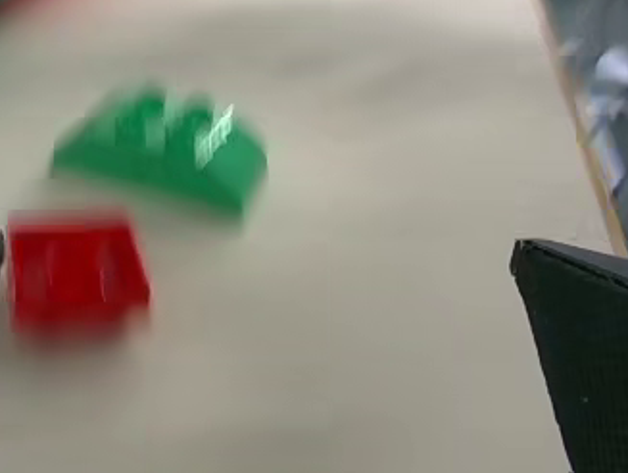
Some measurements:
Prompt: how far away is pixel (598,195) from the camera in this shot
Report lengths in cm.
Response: 28.5 centimeters.

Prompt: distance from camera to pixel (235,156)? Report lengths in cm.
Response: 23.1 centimeters.

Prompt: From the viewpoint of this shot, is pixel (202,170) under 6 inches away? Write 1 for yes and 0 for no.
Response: 0

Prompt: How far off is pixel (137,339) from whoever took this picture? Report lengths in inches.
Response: 7.0 inches.

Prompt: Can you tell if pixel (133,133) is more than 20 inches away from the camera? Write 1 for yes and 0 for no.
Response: 0

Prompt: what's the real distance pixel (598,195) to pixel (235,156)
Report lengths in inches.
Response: 5.4 inches.

